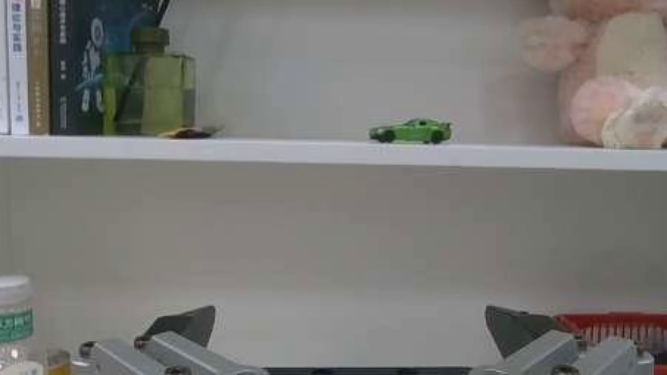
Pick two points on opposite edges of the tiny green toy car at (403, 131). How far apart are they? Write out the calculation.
Actual size ≈ 8.2 cm
Edge pixels: (370, 131), (451, 131)
Size in the image = 451 − 370 = 81 px
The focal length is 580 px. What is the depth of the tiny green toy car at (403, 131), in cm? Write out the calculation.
Depth = focal length × actual size ÷ size in the image = 580 × 8.2 ÷ 81 = 58.7 cm
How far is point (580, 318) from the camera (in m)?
0.77
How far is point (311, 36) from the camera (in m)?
0.74
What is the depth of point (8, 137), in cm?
51.2
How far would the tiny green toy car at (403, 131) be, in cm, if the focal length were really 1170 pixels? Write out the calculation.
Depth = focal length × actual size ÷ size in the image = 1170 × 8.2 ÷ 81 = 118.4 cm
